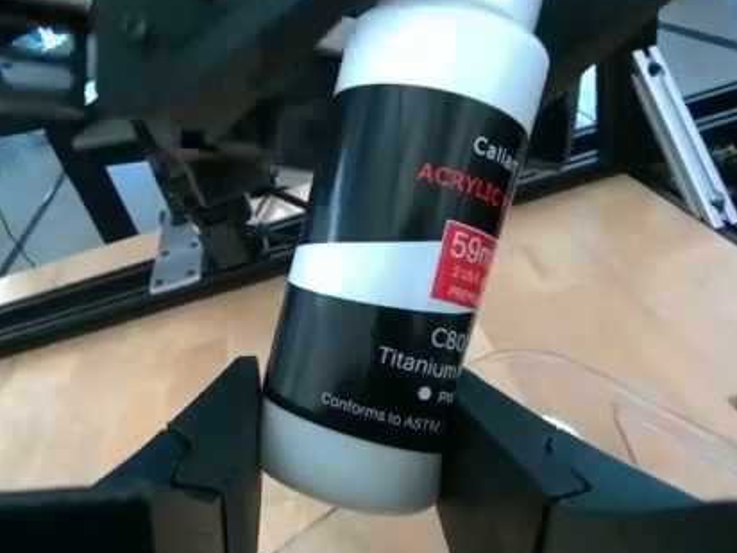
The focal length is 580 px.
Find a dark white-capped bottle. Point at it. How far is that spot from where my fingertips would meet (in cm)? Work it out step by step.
Where the fingertips would meet: pixel (343, 378), depth ≈ 11.0 cm
Dark white-capped bottle: pixel (446, 65), depth ≈ 8.0 cm
Forward = object depth - fingertip depth = 8.0 - 11.0 = -3.0 cm
Right of the fingertips ≈ 1.2 cm
Down from the fingertips ≈ -4.8 cm
Distance = √(forward² + right² + down²) = √((-3.0)² + 1.2² + (-4.8)²) = 5.8 cm
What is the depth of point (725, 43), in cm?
235.7
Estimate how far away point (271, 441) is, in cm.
8.9
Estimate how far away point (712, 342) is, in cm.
33.2
